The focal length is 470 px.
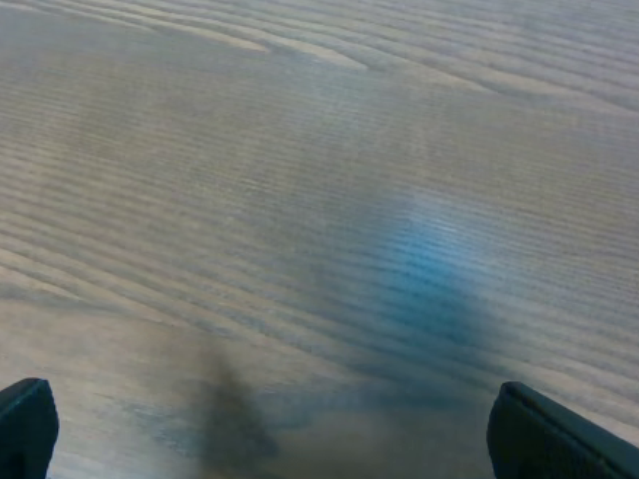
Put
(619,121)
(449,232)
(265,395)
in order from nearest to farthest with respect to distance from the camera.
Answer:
1. (265,395)
2. (449,232)
3. (619,121)

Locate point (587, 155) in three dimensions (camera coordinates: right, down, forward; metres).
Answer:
(0.141, -0.045, 0.265)

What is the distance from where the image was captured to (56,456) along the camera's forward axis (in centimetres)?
16.3

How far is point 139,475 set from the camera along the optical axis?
16.3cm

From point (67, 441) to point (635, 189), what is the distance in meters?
0.285

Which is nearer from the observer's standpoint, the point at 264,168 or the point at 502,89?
the point at 264,168

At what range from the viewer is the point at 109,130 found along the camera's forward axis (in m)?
0.244

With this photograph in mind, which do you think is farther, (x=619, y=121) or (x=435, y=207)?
(x=619, y=121)

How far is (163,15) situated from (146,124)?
9.8 cm

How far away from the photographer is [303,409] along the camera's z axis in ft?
0.595

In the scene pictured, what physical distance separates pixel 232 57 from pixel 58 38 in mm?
111

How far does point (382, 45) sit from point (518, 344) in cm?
19.3

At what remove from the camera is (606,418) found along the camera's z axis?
0.631 feet

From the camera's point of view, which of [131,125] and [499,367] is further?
[131,125]

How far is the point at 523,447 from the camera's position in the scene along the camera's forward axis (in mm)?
87

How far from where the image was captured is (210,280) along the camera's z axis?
205mm

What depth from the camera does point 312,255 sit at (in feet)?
0.711

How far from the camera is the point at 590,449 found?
71 millimetres

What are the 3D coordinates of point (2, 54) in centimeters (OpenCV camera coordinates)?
(-19.4, -11.3, 26.8)

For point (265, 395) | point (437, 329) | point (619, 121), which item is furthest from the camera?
point (619, 121)

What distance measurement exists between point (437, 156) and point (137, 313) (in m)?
0.168

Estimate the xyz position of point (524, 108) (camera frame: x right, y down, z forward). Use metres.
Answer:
(0.115, -0.074, 0.279)

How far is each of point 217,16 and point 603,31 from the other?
0.250 metres
